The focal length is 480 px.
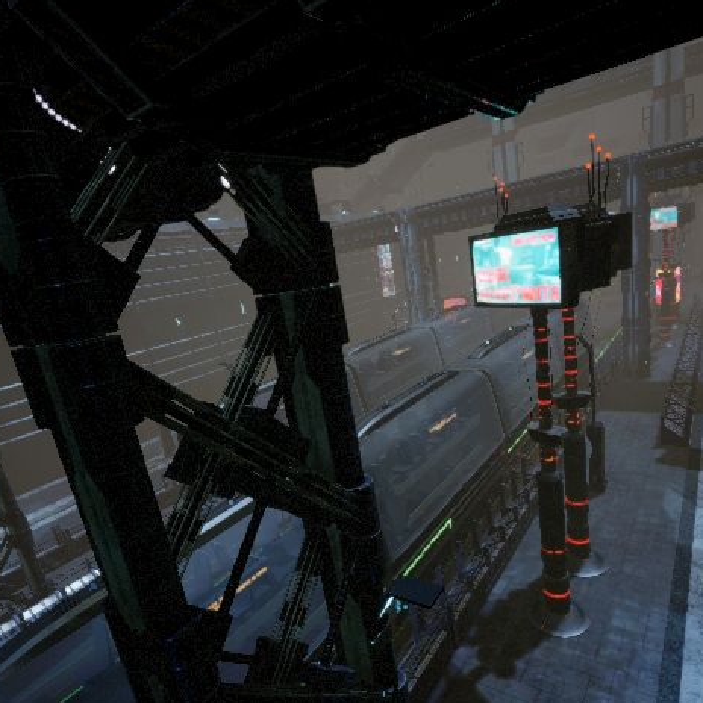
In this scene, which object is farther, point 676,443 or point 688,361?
point 688,361

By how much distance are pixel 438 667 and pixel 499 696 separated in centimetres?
135

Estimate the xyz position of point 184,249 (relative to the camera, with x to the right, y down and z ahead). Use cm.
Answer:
(-1207, -723, 3569)

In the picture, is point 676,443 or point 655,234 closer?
point 676,443

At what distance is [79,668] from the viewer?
758cm

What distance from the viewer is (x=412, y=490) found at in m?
15.8

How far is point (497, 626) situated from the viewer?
11535 mm

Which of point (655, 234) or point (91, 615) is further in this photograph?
point (655, 234)

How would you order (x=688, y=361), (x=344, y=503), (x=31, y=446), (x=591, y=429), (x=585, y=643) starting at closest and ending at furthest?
(x=344, y=503)
(x=585, y=643)
(x=591, y=429)
(x=31, y=446)
(x=688, y=361)

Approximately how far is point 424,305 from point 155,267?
1971cm

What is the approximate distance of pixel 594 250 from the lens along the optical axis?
8909 mm

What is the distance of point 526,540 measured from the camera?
48.7 ft

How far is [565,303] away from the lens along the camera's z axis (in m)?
8.81

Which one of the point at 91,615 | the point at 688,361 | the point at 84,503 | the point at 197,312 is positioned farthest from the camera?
the point at 197,312

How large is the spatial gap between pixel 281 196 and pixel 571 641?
11.6 m

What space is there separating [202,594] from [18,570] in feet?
40.1

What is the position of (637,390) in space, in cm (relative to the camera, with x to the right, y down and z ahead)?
(1563, 220, 2661)

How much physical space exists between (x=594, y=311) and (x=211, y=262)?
4483cm

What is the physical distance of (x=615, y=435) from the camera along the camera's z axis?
21347 millimetres

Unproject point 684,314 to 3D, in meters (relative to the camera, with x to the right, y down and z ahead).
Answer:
(29.34, -3.11, 43.57)

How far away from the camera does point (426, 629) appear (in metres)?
11.4

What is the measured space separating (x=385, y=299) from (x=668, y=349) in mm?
26574

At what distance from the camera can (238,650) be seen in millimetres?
10296
